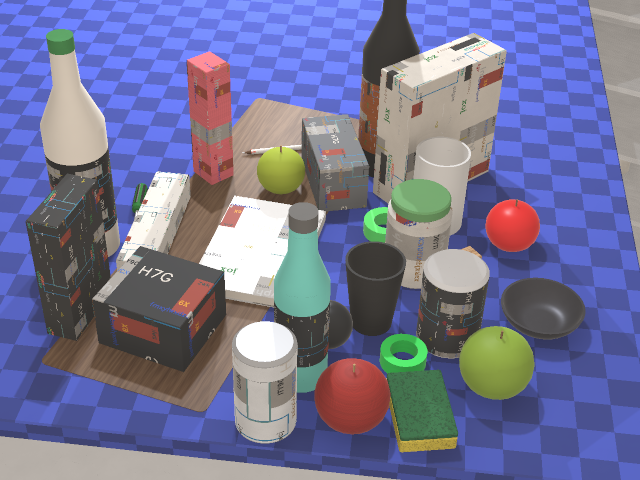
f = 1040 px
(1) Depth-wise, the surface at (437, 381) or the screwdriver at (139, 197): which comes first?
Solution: The surface at (437, 381).
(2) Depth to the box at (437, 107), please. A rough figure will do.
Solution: ~134 cm.
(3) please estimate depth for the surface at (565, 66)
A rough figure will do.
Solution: ~175 cm.
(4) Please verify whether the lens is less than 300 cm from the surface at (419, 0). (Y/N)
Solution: Y.
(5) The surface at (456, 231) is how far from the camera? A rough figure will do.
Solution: ~139 cm.
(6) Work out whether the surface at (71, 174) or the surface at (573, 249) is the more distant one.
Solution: The surface at (573, 249).
